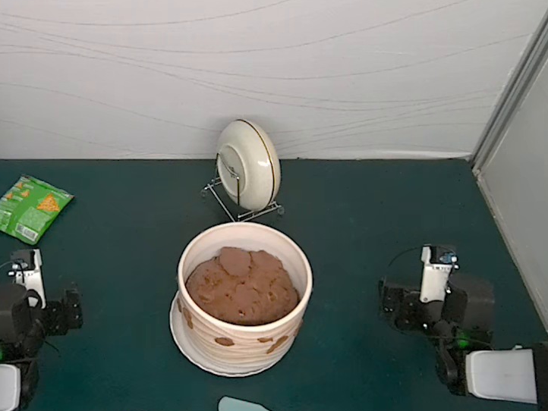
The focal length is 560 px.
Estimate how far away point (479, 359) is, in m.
0.682
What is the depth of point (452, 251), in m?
0.842
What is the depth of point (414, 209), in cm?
116.8
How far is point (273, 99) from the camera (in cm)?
119.2
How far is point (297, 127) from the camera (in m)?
1.198
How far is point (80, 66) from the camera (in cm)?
109.3
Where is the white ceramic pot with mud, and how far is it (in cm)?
(242, 299), 89.0 cm
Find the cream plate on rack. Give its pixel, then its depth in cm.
(248, 169), 101.2 cm
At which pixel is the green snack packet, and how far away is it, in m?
(28, 209), 1.115 m
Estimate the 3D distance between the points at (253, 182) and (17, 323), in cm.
48.3
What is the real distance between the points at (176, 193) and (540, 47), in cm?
74.2
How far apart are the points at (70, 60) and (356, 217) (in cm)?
65.5
